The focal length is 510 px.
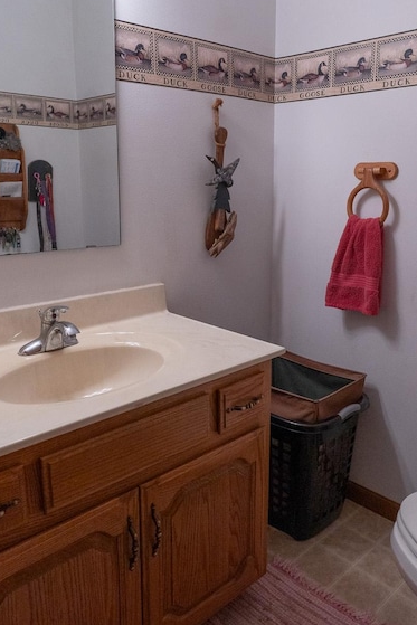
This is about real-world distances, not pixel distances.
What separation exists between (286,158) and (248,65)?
38cm

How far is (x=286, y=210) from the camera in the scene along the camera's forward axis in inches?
81.3

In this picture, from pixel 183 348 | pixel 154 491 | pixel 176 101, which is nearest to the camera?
pixel 154 491

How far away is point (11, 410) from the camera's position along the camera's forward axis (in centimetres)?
104

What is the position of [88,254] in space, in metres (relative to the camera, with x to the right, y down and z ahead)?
(-0.36, -0.18, 1.57)

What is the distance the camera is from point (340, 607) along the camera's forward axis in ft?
5.19

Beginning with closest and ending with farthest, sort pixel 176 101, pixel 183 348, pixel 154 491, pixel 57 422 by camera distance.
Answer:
pixel 57 422, pixel 154 491, pixel 183 348, pixel 176 101

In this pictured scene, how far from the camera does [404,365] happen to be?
1802 mm

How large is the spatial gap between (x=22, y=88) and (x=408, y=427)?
166cm

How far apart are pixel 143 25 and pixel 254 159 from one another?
2.12 feet

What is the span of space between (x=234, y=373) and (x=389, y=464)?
983 millimetres

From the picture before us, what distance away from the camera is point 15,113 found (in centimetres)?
136

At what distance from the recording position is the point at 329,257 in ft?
6.43

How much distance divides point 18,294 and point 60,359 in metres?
0.24

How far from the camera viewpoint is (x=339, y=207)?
188 centimetres

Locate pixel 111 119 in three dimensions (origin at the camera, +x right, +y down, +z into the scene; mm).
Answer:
(-294, -592, 1536)

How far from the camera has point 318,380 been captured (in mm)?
1994

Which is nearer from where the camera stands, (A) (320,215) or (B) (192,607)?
(B) (192,607)

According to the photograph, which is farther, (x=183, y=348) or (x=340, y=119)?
(x=340, y=119)

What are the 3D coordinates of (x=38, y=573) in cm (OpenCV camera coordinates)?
(-32, 50, 102)

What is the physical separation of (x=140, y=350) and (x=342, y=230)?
928mm

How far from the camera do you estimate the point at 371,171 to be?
1.73m

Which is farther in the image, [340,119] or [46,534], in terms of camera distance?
[340,119]
